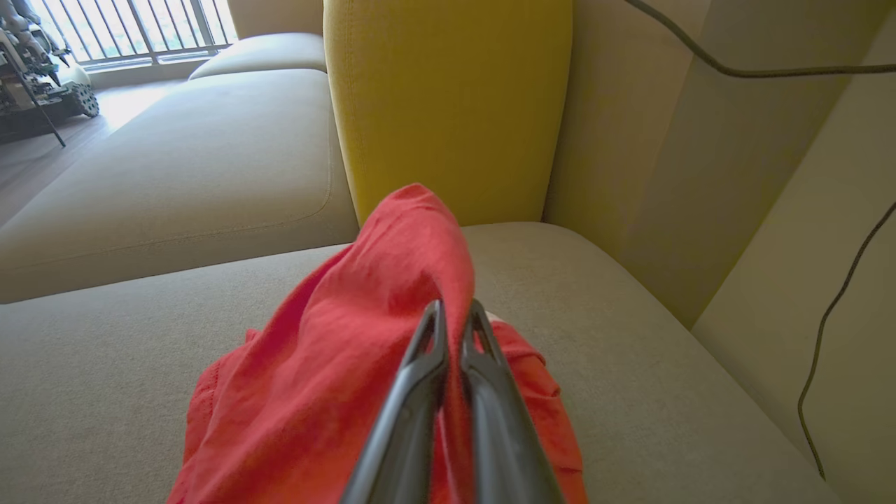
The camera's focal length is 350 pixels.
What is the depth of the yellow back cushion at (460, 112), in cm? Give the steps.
True span ≈ 29.2 cm
Opposite edges: (334, 112), (563, 112)
Span in the image = 563 − 334 = 229 px
Distance from the camera = focal length × true span / span in the image = 350 × 29.2 / 229 = 44.6 cm
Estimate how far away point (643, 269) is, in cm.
42.2
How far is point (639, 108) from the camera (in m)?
0.352
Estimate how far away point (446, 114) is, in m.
0.428
